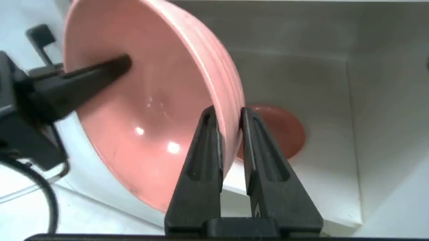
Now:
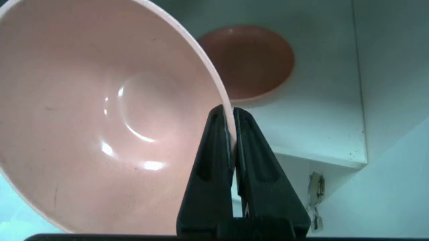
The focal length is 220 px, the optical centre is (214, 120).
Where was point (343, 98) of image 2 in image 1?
[343, 170]
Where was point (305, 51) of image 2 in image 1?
[314, 129]
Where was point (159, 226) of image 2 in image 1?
out of view
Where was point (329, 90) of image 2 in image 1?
[332, 163]
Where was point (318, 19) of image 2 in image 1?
[324, 103]
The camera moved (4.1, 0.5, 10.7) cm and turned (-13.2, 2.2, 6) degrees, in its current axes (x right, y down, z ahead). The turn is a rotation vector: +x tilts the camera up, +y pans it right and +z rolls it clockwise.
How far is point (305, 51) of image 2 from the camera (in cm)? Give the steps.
In image 1: (314, 129)
Lens distortion: small
Without the rotation = (314, 129) rotated by (13.2, -2.2, -6) degrees = (304, 68)
Disparity in y = 68 − 51 = 17 px
Pixels from centre = 68 − 120 = -52 px
Depth = (focal length × move down − pixels from centre × move ahead) / disparity = (220 × 0.5 − (-52) × 10.7) / 17 = (110 − (-556.4)) / 17 = 666.4 / 17 = 39.2 cm
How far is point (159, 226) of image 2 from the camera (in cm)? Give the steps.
In image 1: out of view, so can't triangulate
Depth by eye ≈ 15.3 cm
